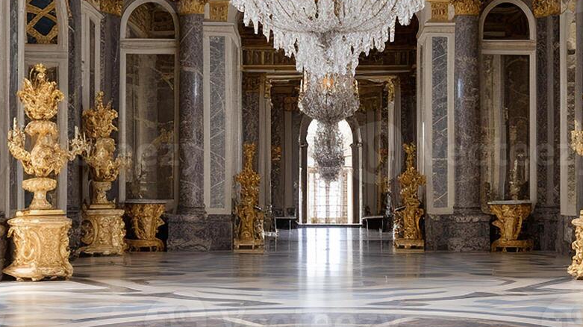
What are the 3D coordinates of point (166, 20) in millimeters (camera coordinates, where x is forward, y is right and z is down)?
(21049, -2582, -2970)

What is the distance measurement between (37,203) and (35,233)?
1.51ft

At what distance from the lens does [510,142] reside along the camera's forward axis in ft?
66.5

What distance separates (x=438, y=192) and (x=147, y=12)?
6.96 metres

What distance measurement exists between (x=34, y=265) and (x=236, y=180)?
24.0 feet

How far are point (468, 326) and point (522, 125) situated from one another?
1244 cm

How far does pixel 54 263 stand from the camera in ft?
43.1

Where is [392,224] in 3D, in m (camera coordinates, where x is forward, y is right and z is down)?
(29.17, 2.94, 1.77)

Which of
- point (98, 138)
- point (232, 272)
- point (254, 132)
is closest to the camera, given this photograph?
point (232, 272)

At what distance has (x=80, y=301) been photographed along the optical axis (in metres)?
10.5

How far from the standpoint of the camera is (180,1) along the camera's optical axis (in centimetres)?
1930

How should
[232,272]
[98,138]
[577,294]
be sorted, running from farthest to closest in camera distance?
[98,138] > [232,272] > [577,294]

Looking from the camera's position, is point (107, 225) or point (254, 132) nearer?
point (107, 225)

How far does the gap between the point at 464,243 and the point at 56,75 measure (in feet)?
26.8

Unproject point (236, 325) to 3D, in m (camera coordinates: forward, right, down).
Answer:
(8.59, -0.47, 1.39)

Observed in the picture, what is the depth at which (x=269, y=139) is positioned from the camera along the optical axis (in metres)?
32.0

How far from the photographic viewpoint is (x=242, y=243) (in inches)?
770

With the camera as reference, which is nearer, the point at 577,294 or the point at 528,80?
the point at 577,294

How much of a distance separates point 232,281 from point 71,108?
5.29 meters

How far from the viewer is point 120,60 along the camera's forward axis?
19374mm

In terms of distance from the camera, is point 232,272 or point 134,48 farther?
point 134,48

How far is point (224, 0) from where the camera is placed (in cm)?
1945

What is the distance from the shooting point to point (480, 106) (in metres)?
19.7
